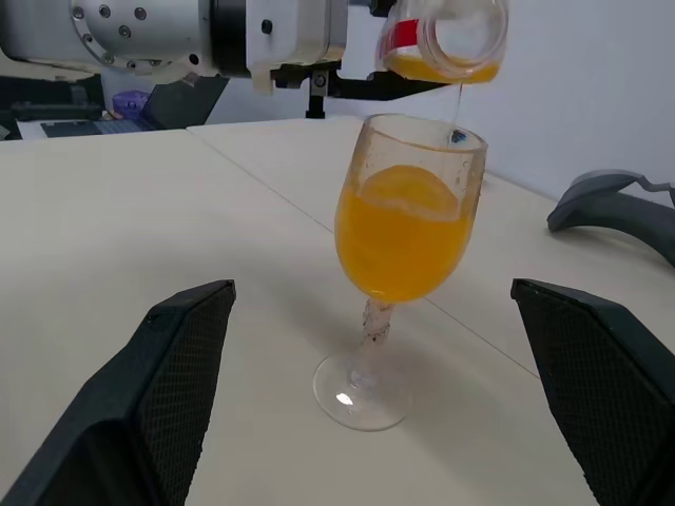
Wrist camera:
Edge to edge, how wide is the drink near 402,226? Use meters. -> Around 0.065 meters.
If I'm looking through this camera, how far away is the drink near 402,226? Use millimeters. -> Around 190 millimeters.
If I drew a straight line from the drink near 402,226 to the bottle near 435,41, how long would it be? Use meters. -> Around 0.088 meters.
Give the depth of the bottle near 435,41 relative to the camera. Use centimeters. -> Around 19.2 centimeters.
